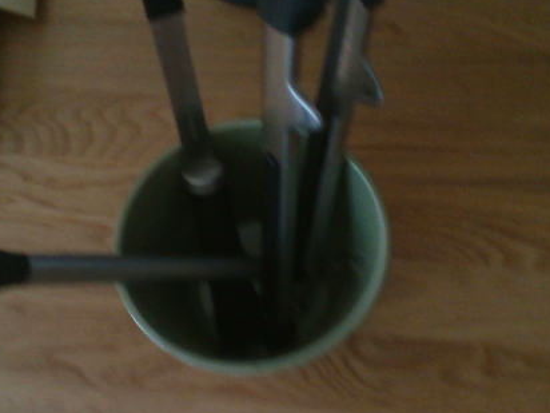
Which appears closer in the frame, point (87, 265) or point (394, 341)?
point (87, 265)

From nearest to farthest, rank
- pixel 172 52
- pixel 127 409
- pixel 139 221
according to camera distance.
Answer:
pixel 172 52
pixel 139 221
pixel 127 409

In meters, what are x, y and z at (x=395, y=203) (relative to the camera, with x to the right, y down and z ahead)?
(0.075, -0.002, 0.509)

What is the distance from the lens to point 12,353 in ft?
1.604

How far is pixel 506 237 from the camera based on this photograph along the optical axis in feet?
1.647

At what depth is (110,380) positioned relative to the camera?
1.588 ft

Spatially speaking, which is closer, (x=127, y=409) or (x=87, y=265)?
(x=87, y=265)

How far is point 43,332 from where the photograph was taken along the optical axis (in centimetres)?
49.2

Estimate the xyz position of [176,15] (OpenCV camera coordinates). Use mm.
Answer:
(-38, -74, 311)

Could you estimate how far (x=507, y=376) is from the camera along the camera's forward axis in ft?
1.586

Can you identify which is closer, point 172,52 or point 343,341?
point 172,52

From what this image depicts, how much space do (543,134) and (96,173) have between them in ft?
0.933

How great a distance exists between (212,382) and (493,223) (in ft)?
0.642

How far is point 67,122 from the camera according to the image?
0.528 metres

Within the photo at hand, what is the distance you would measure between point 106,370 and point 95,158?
0.136m

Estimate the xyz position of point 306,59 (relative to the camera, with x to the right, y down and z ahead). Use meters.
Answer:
(0.021, -0.097, 0.535)

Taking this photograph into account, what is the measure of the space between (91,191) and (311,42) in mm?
175

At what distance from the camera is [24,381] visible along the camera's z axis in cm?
48.5

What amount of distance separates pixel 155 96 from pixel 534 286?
26.5 centimetres

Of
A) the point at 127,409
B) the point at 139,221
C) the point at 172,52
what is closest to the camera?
the point at 172,52

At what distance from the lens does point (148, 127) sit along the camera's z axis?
0.526 meters

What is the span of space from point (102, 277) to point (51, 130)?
0.736 feet

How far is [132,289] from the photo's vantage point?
373 millimetres
